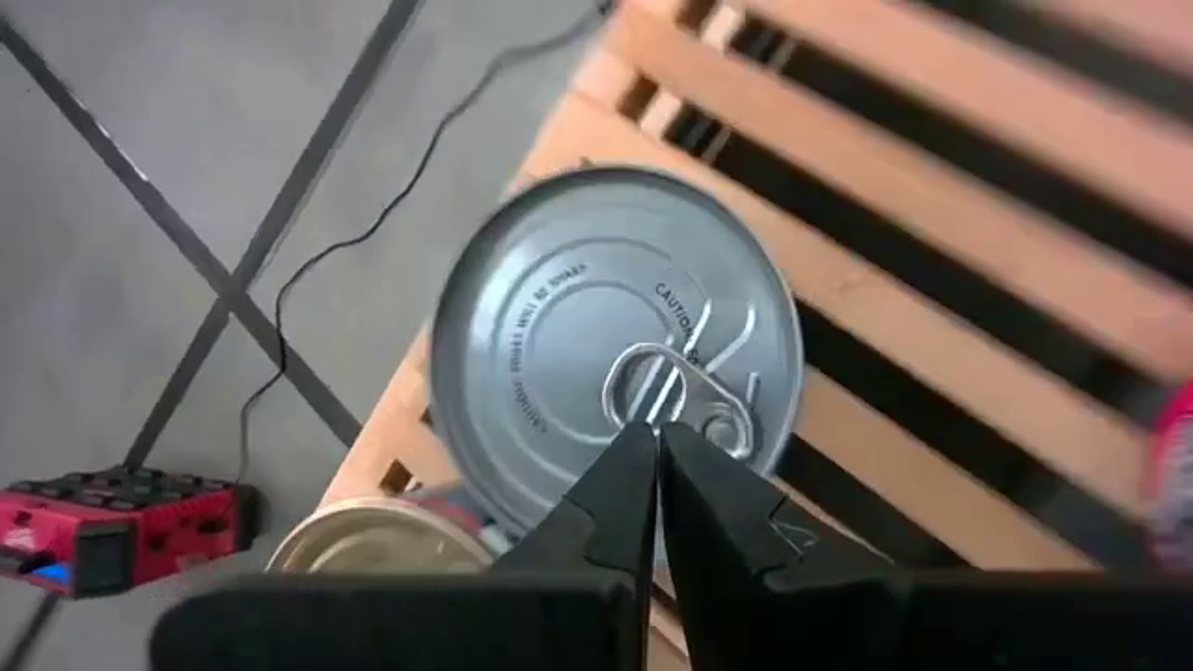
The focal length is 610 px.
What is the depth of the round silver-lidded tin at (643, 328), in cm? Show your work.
Physical size ≈ 7.5 cm
Endpoints: (432, 380), (789, 293)
Apparent size = √((789 - 432)² + (380 - 293)²) = 367 px
Distance from the camera = focal length × physical size / apparent size = 610 × 7.5 / 367 = 12.5 cm
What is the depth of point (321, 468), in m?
1.474
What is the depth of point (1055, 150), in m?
0.127
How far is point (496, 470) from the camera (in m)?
0.125
